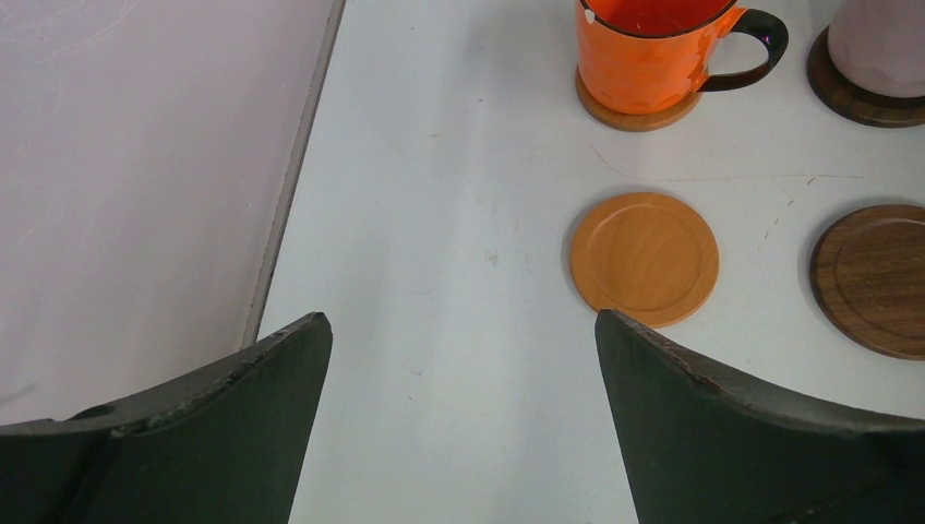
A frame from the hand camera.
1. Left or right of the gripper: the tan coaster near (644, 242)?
For the tan coaster near (644, 242), it's right.
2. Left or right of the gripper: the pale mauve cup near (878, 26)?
For the pale mauve cup near (878, 26), it's right.
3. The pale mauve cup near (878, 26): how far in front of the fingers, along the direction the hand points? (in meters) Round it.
0.19 m ahead.
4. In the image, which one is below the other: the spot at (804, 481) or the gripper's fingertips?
The spot at (804, 481) appears below the gripper's fingertips in the image.
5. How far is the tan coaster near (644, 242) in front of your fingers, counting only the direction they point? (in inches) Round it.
About 5 in along the axis.
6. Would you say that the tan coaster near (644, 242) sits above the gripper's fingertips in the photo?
Yes.
